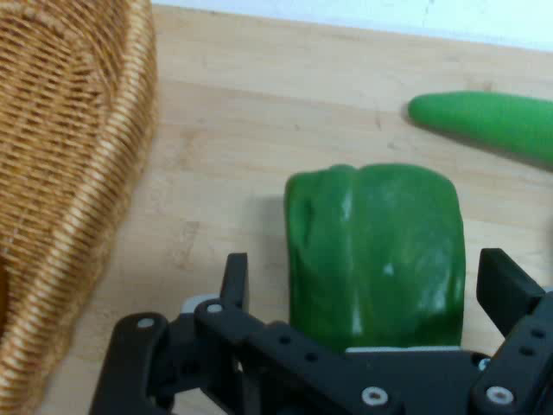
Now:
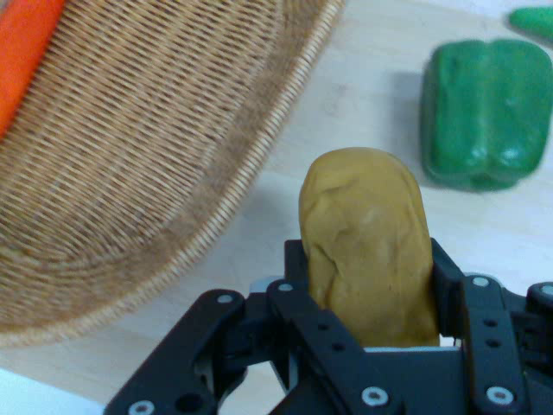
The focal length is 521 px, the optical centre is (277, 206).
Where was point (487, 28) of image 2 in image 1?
[382, 125]
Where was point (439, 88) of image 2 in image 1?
[291, 246]
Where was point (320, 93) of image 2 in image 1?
[164, 237]
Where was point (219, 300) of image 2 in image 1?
on the gripper
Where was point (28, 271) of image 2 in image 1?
out of view
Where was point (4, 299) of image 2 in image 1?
out of view
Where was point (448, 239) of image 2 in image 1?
out of view
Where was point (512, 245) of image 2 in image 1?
out of view
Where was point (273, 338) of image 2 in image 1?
moved
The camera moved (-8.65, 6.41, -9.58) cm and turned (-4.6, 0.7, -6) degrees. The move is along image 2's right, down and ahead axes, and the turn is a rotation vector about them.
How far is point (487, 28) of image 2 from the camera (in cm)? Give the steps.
Match in image 1: (382, 125)
Lens distortion: small
With the camera's turn undone = (382, 125) rotated by (4.6, -0.7, 6) degrees = (387, 93)
Shift in x = 387 − 487 = -100 px
Pixels from centre = 387 − 277 = 110 px
Depth = (focal length × move right − pixels from centre × move ahead) ÷ shift = (521 × (-8.65) − 110 × (-9.58)) ÷ (-100) = (-4506.65 − (-1053.8)) ÷ (-100) = -3452.85 ÷ (-100) = 34.5 cm
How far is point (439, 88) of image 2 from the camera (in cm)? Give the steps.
Match in image 1: (291, 246)
Lens distortion: small
With the camera's turn undone = (291, 246) rotated by (4.6, -0.7, 6) degrees = (283, 205)
Shift in x = 283 − 439 = -156 px
Pixels from centre = 283 − 277 = 6 px
Depth = (focal length × move right − pixels from centre × move ahead) ÷ shift = (521 × (-8.65) − 6 × (-9.58)) ÷ (-156) = (-4506.65 − (-57.48)) ÷ (-156) = -4449.17 ÷ (-156) = 28.5 cm
